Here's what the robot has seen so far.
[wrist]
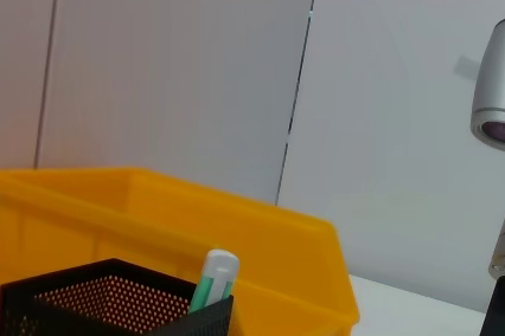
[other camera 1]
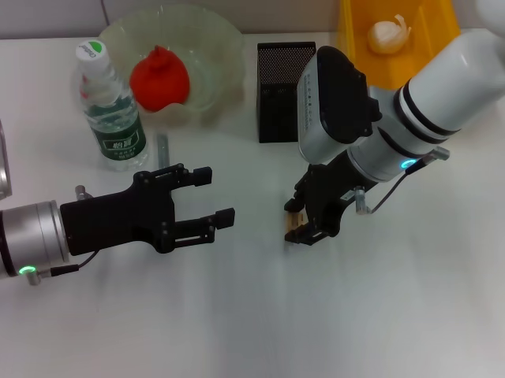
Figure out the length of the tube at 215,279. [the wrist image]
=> 1.0 in
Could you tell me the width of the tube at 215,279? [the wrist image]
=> 0.6 in
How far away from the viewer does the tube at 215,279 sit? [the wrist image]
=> 13.0 in
